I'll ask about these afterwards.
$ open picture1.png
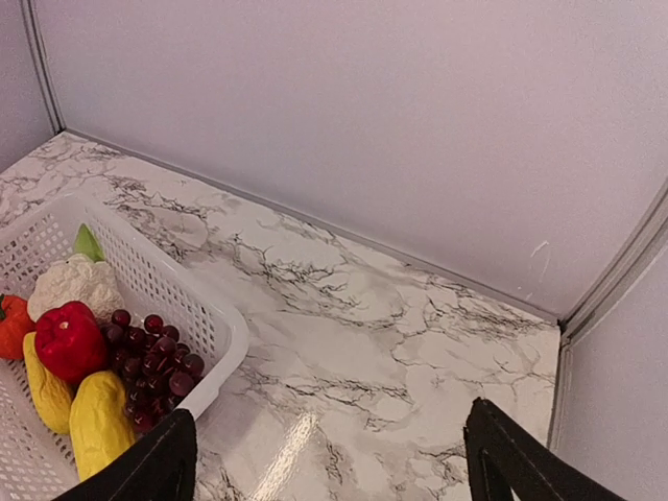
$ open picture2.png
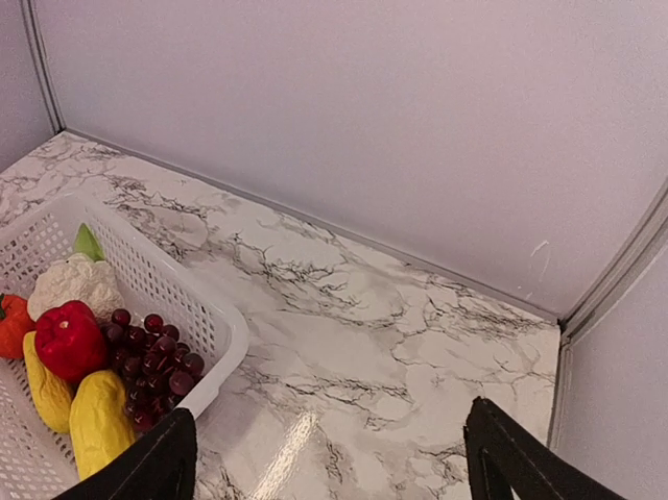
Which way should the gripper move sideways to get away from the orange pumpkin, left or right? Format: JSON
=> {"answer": "right"}
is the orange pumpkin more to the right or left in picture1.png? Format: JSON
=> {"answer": "left"}
